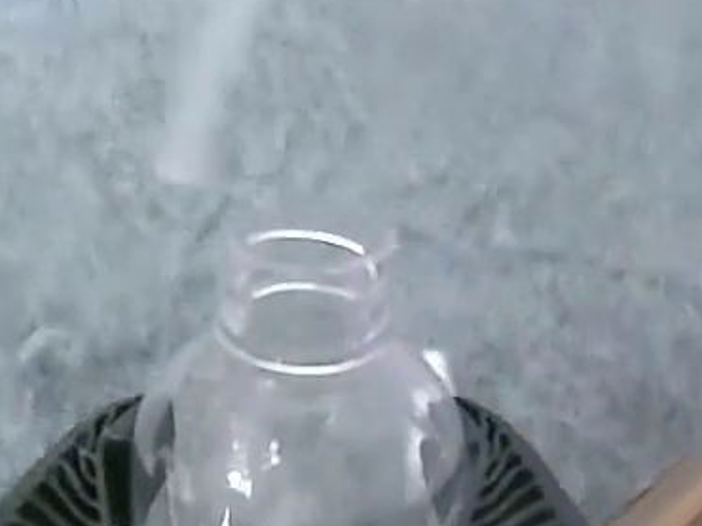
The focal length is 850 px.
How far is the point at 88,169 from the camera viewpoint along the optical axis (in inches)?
11.15

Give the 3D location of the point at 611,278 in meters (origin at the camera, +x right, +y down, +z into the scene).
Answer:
(0.093, 0.005, 0.307)

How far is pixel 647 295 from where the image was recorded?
307 mm

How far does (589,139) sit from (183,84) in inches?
6.20

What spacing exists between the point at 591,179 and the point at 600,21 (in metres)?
0.088

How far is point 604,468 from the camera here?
0.888ft

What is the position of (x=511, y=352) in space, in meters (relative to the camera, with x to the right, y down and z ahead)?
(0.053, 0.030, 0.284)

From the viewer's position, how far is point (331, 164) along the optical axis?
1.002 feet

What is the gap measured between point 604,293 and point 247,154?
135 mm

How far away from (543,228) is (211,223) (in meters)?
0.120

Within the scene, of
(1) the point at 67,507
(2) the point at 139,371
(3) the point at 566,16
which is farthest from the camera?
(3) the point at 566,16

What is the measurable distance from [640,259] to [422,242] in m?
0.082

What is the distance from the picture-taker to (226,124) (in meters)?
0.304

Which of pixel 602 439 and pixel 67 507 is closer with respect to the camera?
pixel 67 507

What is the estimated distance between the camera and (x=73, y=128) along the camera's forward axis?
29.0cm

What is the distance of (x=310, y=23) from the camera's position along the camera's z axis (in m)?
0.336

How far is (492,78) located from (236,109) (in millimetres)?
105

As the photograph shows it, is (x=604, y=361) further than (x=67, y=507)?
Yes

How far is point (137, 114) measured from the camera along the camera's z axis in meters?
0.298

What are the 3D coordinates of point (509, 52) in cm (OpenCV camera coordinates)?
(6.5, -8.6, 35.3)

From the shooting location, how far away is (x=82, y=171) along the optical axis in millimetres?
282

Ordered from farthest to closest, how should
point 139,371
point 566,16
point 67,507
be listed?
point 566,16 → point 139,371 → point 67,507
